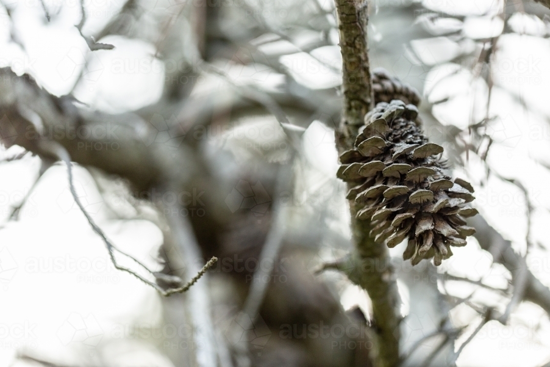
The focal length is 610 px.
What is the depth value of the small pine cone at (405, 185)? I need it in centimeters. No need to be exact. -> Roughly 31cm.
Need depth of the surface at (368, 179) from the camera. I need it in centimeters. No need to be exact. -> Roughly 33cm.
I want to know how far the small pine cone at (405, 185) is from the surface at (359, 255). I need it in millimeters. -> Roughly 113mm.
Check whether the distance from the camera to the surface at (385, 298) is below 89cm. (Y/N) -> Y.
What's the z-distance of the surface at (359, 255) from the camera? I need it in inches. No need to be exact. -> Roughly 16in.
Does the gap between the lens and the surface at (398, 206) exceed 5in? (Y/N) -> Y.
